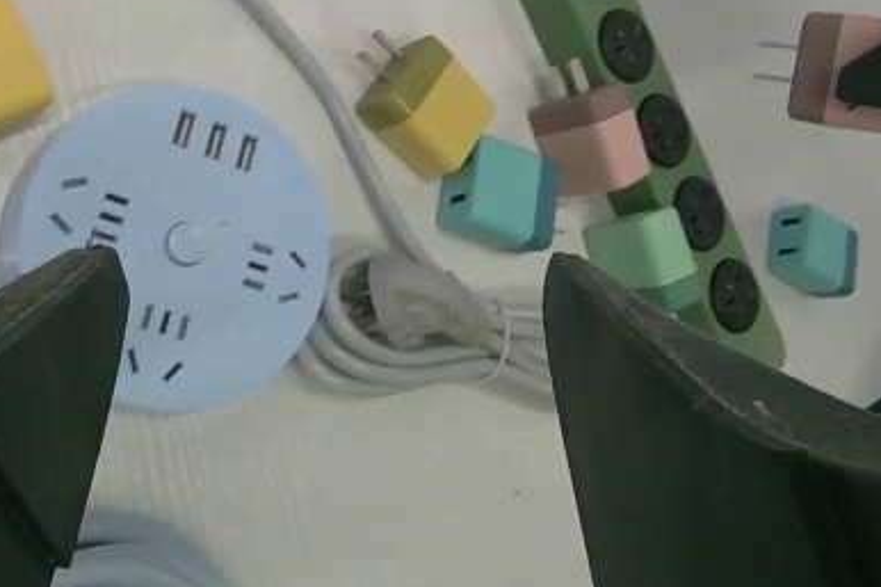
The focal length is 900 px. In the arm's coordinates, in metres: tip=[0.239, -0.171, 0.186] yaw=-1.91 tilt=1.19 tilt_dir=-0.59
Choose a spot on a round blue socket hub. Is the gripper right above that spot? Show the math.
Round blue socket hub: pixel (176, 179)
Where the gripper would land: (67, 315)
Offset right in the image ≈ 0.025 m
Offset up in the image ≈ 0.044 m
Image right, in the arm's axes = (cos(yaw), sin(yaw)) = (cos(-1.91), sin(-1.91)) = (-0.333, -0.943)
Image up, in the arm's axes = (-sin(yaw), cos(yaw)) = (0.943, -0.333)
Move = offset right * image right + offset up * image up = 0.025 * (-0.333, -0.943) + 0.044 * (0.943, -0.333) = (0.033, -0.038) m
New position = tip + move = (0.239, -0.171) + (0.033, -0.038) = (0.272, -0.209) m
Distance to move = sqrt(0.033^2 + (-0.038)^2) = 0.050 m
Lined up (within 0.02 m)? 0.050 >= 0.02, so no
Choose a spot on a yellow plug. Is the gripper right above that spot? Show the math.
Yellow plug: pixel (425, 106)
Where the gripper would land: (67, 315)
Offset right in the image ≈ 0.127 m
Offset up in the image ≈ 0.086 m
Image right, in the arm's axes = (cos(yaw), sin(yaw)) = (cos(-1.91), sin(-1.91)) = (-0.333, -0.943)
Image up, in the arm's axes = (-sin(yaw), cos(yaw)) = (0.943, -0.333)
Move = offset right * image right + offset up * image up = 0.127 * (-0.333, -0.943) + 0.086 * (0.943, -0.333) = (0.039, -0.148) m
New position = tip + move = (0.239, -0.171) + (0.039, -0.148) = (0.278, -0.319) m
Distance to move = sqrt(0.039^2 + (-0.148)^2) = 0.153 m
Lined up (within 0.02 m)? 0.153 >= 0.02, so no
